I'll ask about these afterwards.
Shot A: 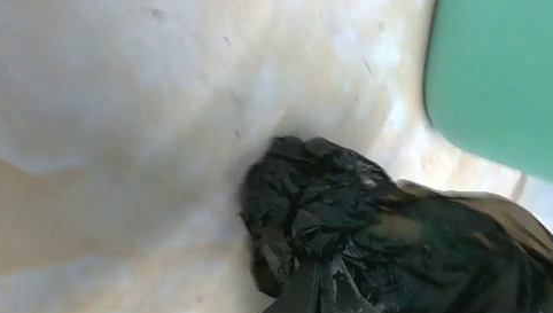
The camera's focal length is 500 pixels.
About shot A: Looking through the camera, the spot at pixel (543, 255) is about 134 millimetres away.
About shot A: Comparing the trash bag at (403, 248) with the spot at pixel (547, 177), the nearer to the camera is the trash bag at (403, 248).
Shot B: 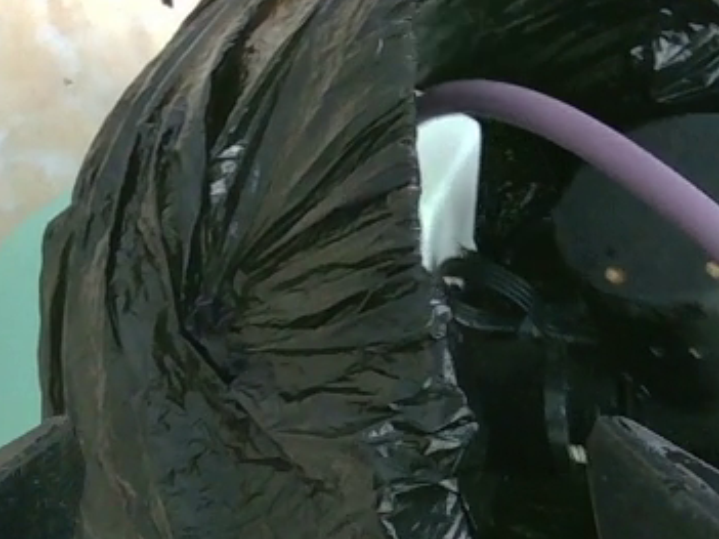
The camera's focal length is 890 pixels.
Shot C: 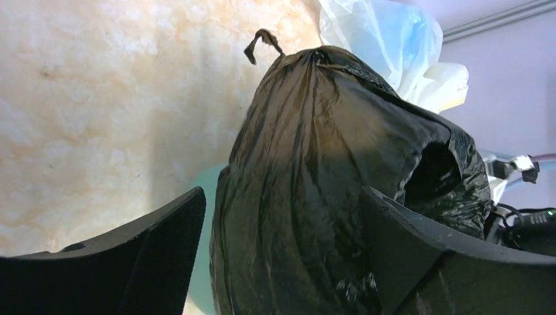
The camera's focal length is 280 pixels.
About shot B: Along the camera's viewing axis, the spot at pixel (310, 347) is 174 millimetres out.
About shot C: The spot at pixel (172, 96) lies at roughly 334 millimetres from the camera.
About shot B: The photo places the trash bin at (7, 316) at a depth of 371 millimetres.
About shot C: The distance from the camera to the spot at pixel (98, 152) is 279 millimetres.
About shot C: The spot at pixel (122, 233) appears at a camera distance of 86 millimetres.
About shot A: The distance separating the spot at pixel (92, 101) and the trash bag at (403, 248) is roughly 90 millimetres.
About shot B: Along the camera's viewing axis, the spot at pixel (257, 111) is 194 millimetres out.
